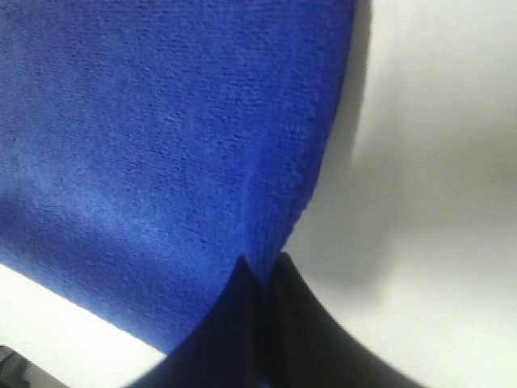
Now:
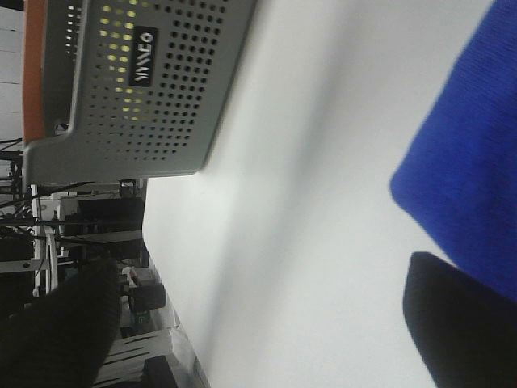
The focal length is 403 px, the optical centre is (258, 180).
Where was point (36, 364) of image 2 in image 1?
on the gripper
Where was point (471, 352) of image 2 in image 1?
on the gripper
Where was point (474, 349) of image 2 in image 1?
on the gripper
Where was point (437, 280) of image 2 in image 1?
on the gripper
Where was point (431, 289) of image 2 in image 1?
on the gripper
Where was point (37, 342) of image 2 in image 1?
on the gripper
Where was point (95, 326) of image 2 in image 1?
on the gripper
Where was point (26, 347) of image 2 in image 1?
on the gripper
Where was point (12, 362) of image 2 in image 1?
on the gripper
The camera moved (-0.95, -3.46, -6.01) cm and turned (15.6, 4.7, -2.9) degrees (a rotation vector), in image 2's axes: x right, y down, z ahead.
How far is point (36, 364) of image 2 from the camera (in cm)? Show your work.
Same point in image 1: it moves with the camera, so can't triangulate
Depth by eye ≈ 7.8 cm
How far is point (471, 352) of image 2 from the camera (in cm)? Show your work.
Same point in image 1: it moves with the camera, so can't triangulate
Depth by eye ≈ 8.8 cm
